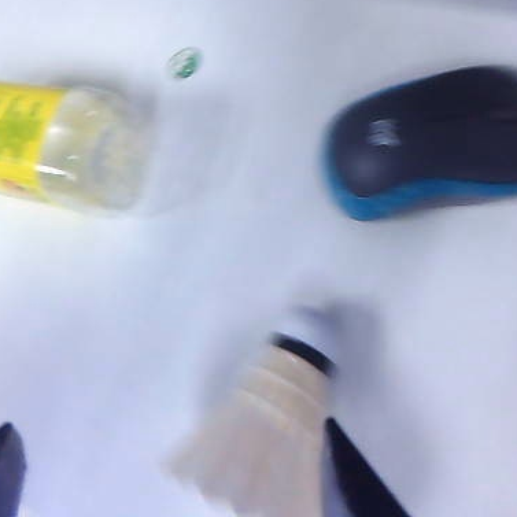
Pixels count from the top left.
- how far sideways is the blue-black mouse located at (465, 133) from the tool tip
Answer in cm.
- Right by 9.7 centimeters
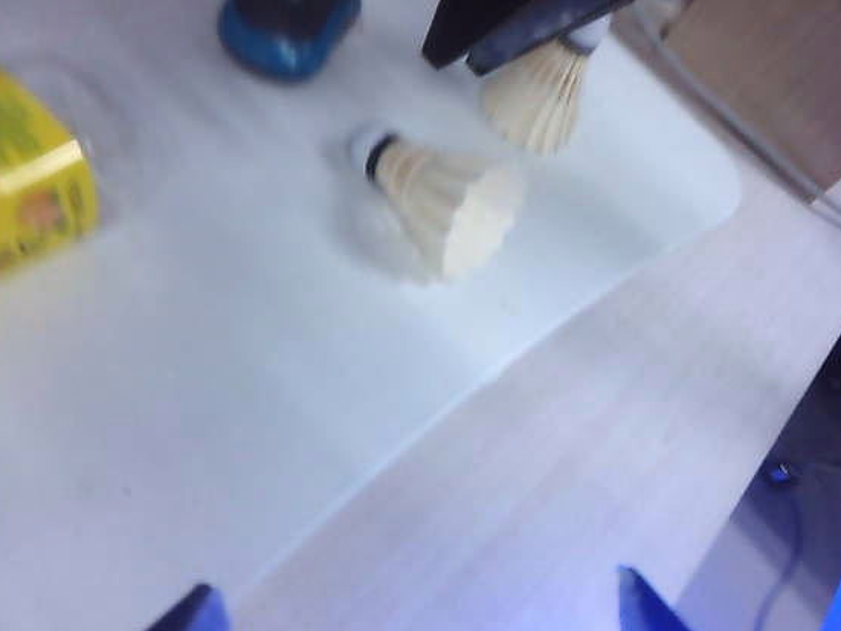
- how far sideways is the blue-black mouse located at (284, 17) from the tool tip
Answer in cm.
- Left by 9.3 centimeters
